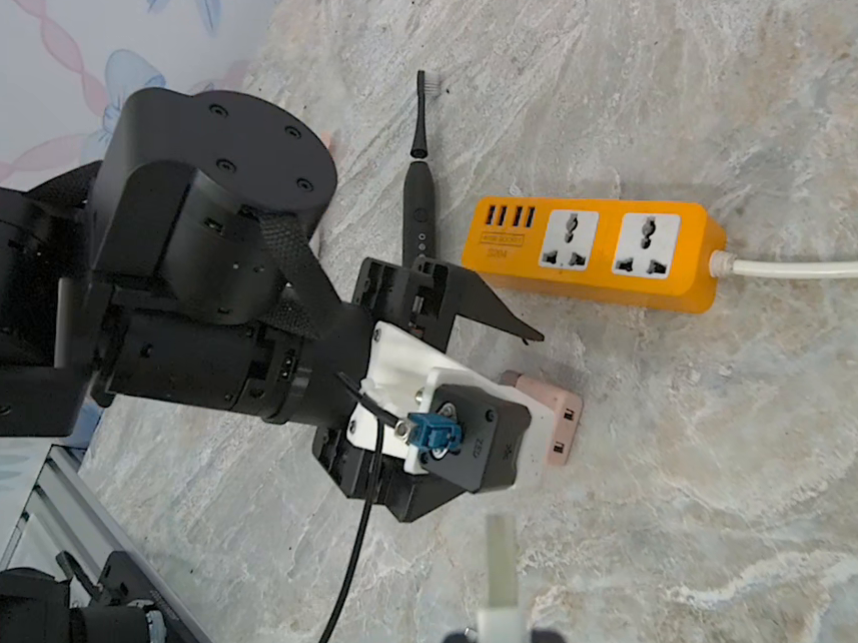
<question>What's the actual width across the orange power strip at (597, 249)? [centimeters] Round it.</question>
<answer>My estimate is 5 cm.</answer>
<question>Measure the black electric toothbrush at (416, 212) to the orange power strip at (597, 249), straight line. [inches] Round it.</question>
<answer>Best guess: 6 in.</answer>
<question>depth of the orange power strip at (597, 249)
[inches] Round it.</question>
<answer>I'd say 15 in.</answer>
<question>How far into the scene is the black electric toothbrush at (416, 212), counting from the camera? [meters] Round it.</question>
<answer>It's roughly 0.49 m from the lens.</answer>
